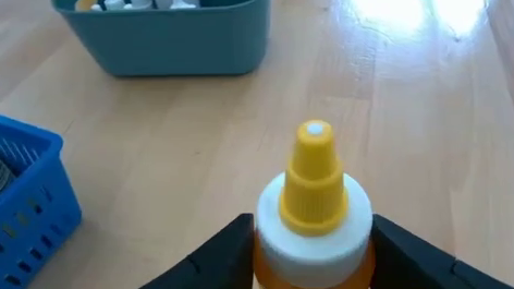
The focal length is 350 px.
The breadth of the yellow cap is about 1.2 centimetres.
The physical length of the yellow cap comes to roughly 2.6 centimetres.
